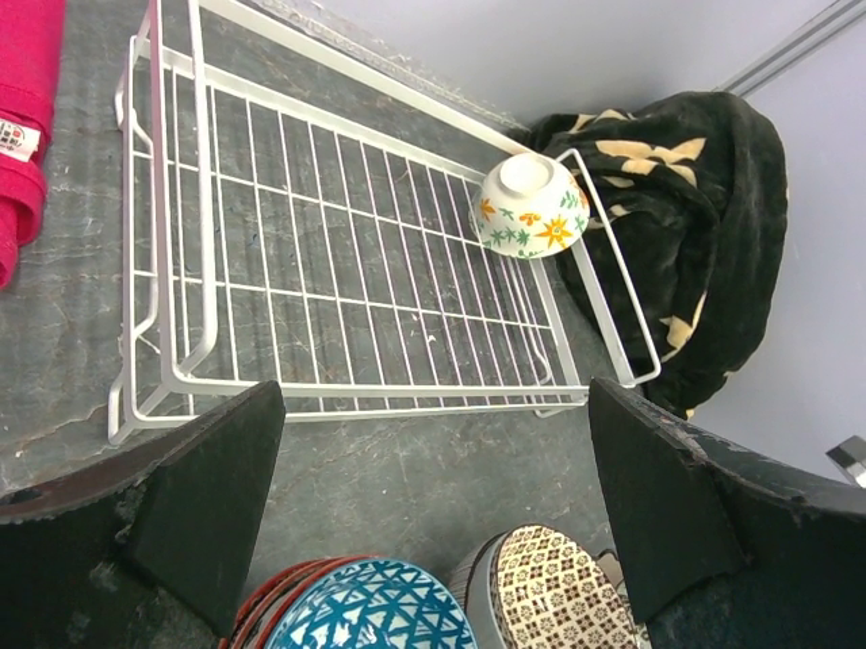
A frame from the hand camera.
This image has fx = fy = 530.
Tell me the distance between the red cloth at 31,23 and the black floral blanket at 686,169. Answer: Best guess: 63.1 centimeters.
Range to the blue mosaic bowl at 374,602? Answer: I'd estimate 24.1 centimeters.
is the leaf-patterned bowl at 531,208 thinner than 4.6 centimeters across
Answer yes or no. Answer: no
